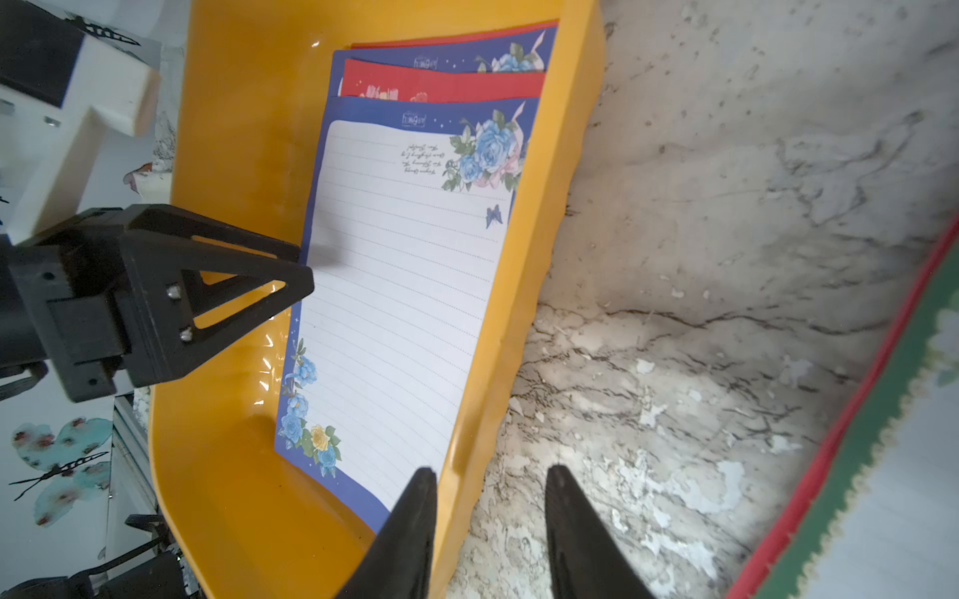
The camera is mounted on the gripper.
Is the red-edged sheet at x=757, y=568 less than 0.06 m away from the gripper tips or not? Yes or no?
Answer:
No.
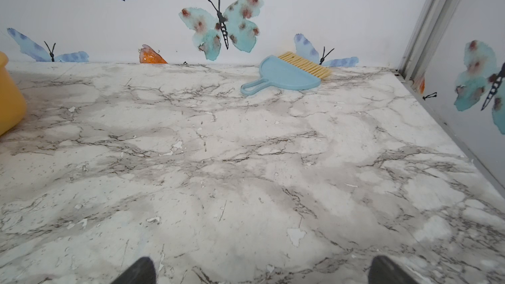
Is the blue hand brush at x=292, y=72 less than 0.7 m away from the gripper tips or not? Yes or no?
Answer:
Yes.
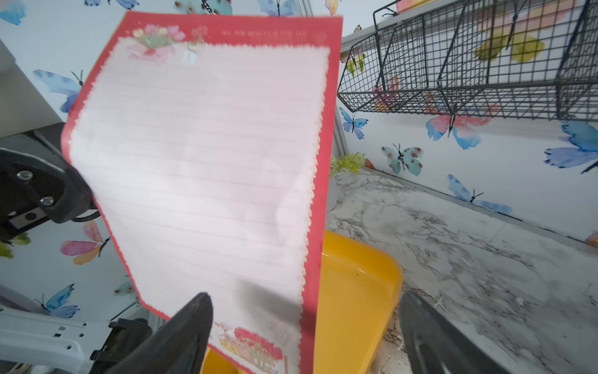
Is the red-bordered sheet at x=200, y=33 less than 0.2 m away from the gripper tips or not? Yes or no?
Answer:
Yes.
